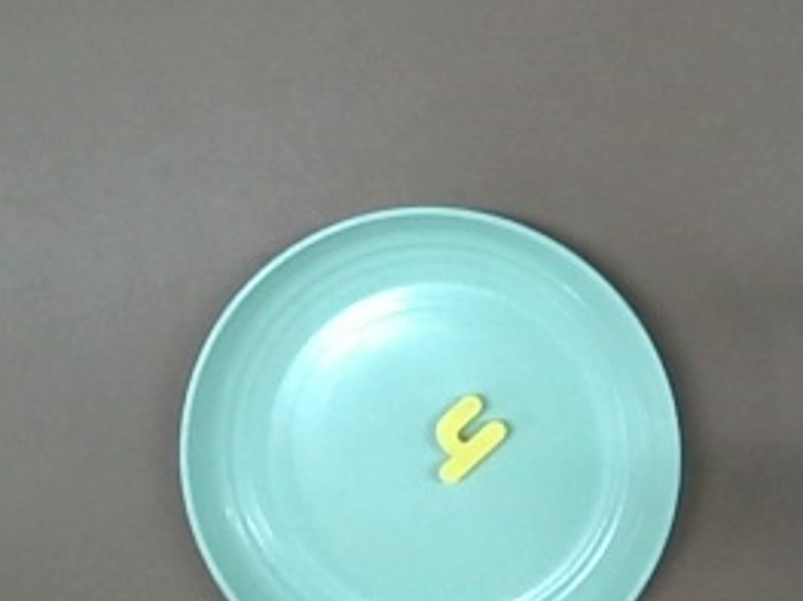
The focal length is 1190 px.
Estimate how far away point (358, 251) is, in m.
0.47
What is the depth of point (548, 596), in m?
0.48
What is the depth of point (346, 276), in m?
0.48
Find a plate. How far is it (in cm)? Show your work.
Location: (438, 465)
Endpoints: (181, 454), (679, 454)
Apparent span = 679 − 181 = 498 px
Physical span ≈ 19.9 cm
Depth = focal length × physical span ÷ apparent span = 1190 × 19.9 ÷ 498 = 47.6 cm
